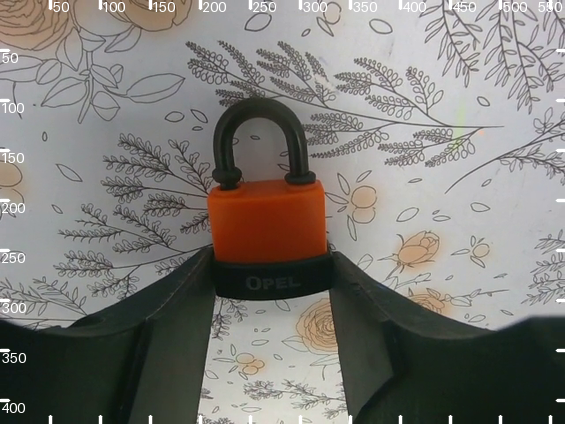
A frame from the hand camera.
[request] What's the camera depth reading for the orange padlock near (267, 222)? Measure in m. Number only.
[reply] 0.122
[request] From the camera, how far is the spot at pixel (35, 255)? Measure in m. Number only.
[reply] 0.147
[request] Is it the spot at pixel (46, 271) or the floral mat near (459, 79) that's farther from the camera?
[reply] spot at pixel (46, 271)
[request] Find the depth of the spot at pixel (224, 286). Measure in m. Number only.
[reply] 0.132
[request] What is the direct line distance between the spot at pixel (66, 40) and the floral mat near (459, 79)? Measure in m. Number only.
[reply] 0.131
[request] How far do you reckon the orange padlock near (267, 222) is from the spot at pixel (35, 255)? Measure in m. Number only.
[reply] 0.104
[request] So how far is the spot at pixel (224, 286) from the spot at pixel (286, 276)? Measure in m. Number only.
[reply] 0.024
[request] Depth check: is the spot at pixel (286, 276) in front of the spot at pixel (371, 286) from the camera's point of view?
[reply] No.
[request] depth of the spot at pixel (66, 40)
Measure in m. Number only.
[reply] 0.109
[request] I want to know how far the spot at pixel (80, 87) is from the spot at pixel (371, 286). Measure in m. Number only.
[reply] 0.114
